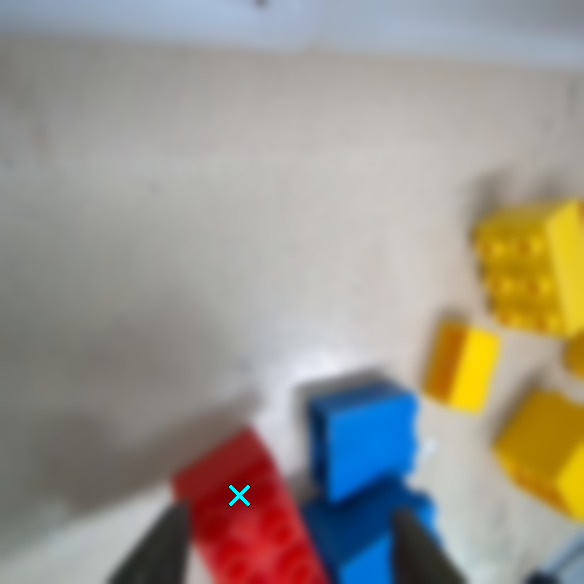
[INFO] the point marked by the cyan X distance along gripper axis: 1.5 centimeters
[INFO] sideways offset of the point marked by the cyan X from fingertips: Left: 1.4 centimeters
